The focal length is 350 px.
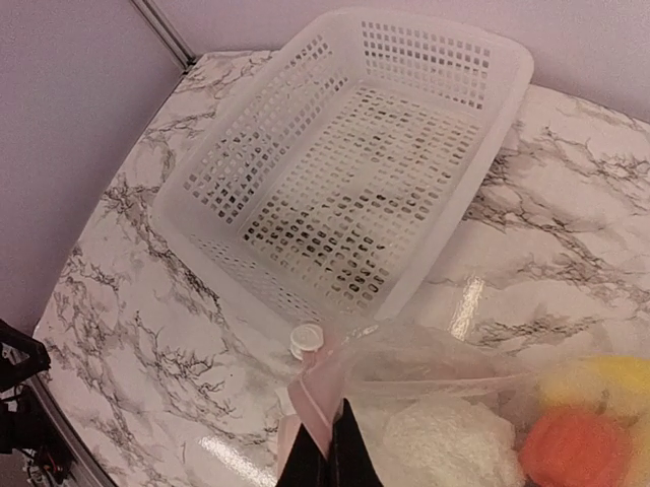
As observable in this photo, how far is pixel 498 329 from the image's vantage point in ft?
0.917

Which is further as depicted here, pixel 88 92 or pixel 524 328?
pixel 88 92

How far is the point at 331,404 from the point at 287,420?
26.0 cm

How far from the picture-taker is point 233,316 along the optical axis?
1.220 feet

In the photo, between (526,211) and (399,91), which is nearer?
(526,211)

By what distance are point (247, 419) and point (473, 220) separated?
30.4cm

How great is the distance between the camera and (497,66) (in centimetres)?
29.4

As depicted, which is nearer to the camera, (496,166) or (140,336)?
(496,166)

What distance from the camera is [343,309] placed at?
0.333 m

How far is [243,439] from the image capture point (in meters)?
0.312

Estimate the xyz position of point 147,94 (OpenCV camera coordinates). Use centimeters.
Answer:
(-36.7, -31.7, 65.5)

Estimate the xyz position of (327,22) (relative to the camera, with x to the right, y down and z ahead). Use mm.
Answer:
(14, -269, 374)

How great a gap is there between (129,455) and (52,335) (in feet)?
0.918

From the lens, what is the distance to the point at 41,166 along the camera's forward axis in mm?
499

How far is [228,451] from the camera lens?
31.1 centimetres

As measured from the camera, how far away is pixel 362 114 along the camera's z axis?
1.378 ft

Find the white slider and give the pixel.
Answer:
(306, 338)

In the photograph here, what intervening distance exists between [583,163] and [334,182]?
0.952 feet
